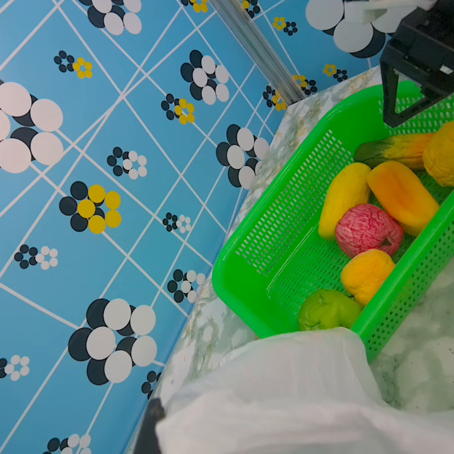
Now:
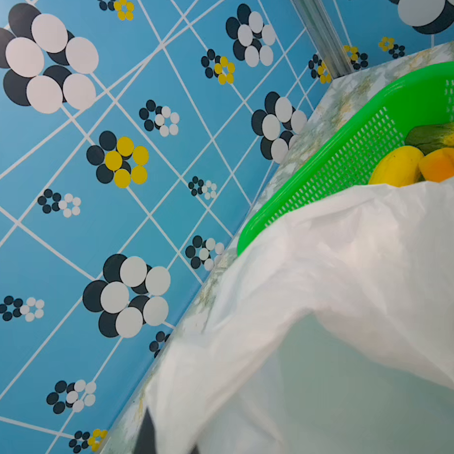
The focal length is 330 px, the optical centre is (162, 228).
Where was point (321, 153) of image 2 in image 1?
[279, 179]
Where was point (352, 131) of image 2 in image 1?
[304, 155]
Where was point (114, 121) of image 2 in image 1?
[84, 171]
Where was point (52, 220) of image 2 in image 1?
[30, 274]
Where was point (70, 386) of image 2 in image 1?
[63, 443]
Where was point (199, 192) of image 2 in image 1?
[174, 228]
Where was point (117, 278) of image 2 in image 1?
[101, 323]
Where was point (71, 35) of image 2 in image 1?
[34, 98]
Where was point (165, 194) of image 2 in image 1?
[140, 234]
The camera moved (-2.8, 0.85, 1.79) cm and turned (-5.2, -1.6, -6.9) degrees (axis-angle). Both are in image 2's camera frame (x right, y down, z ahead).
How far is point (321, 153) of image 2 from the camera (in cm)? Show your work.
In image 1: (279, 179)
Lens distortion: small, but non-square pixels can throw off triangulation
Depth ≈ 50.7 cm
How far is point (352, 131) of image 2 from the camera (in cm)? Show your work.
In image 1: (304, 155)
Lens distortion: small, but non-square pixels can throw off triangulation
Depth ≈ 49.8 cm
